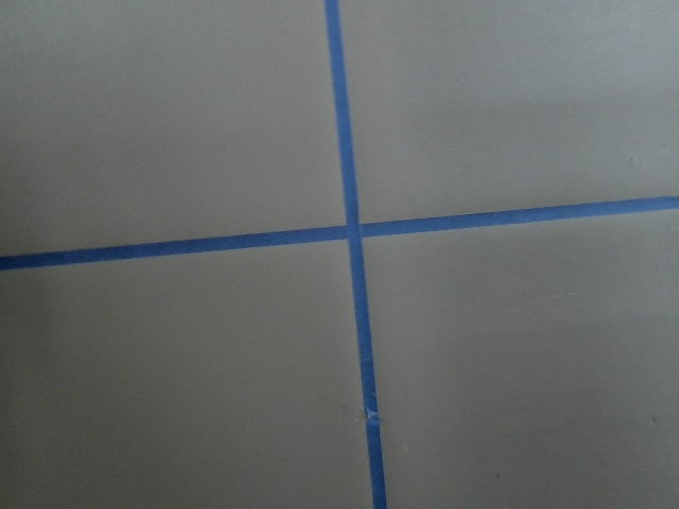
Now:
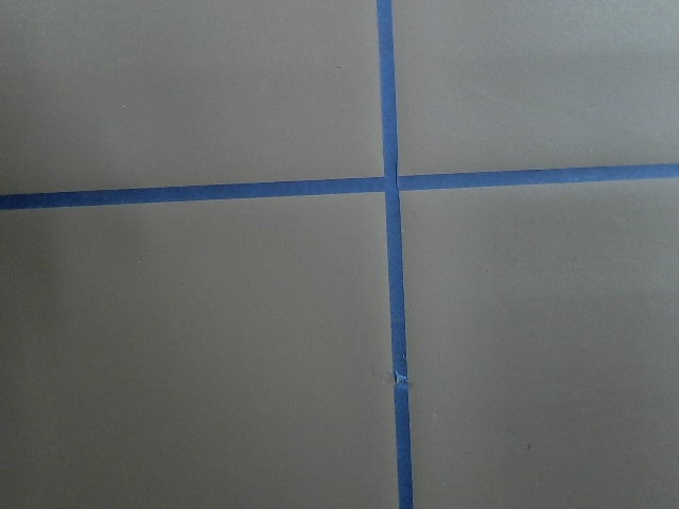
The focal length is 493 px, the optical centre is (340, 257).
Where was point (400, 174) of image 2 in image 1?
[361, 222]
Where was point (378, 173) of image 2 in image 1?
[340, 222]
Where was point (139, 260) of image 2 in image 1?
[119, 313]
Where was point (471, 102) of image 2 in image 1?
[424, 152]
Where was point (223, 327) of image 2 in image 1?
[201, 373]
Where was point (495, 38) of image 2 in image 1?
[444, 93]
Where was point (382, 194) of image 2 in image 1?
[345, 241]
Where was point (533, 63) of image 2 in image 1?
[480, 113]
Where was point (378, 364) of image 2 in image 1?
[349, 402]
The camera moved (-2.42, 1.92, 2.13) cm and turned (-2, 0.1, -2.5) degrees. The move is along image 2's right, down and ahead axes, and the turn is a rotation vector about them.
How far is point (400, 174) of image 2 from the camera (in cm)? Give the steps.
Same point in image 1: (361, 222)
Lens distortion: small
Without the rotation = (361, 222) rotated by (2, -0.1, 2.5) degrees = (362, 206)
Shift in x = 362 - 400 = -38 px
Pixels from centre = 362 - 340 = 22 px
Depth = (focal length × move right - pixels from centre × move ahead) / shift = (493 × (-2.42) - 22 × 2.13) / (-38) = (-1193.06 - 46.86) / (-38) = -1239.92 / (-38) = 32.6 cm
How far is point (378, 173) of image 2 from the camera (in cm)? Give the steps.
Same point in image 1: (340, 222)
Lens distortion: small
Without the rotation = (340, 222) rotated by (2, -0.1, 2.5) degrees = (341, 205)
Shift in x = 341 - 378 = -37 px
Pixels from centre = 341 - 340 = 1 px
Depth = (focal length × move right - pixels from centre × move ahead) / shift = (493 × (-2.42) - 1 × 2.13) / (-37) = (-1193.06 - 2.13) / (-37) = -1195.19 / (-37) = 32.3 cm
